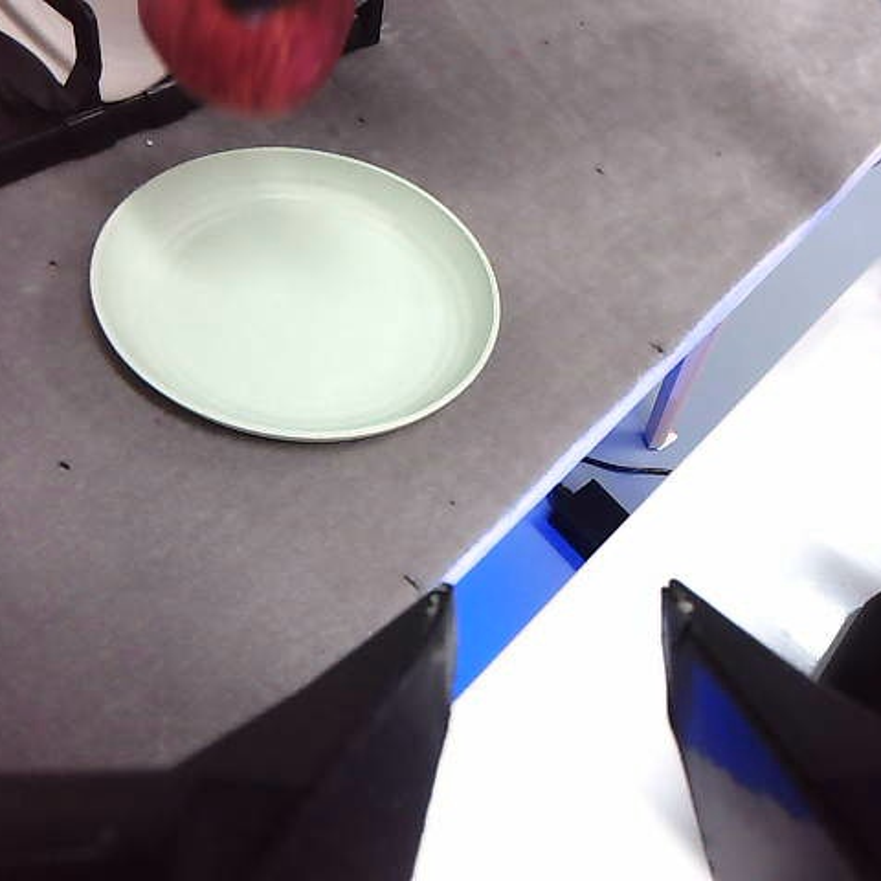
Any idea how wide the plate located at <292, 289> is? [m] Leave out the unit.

0.196

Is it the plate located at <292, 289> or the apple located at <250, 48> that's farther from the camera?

plate

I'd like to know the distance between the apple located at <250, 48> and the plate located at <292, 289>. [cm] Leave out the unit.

13.8

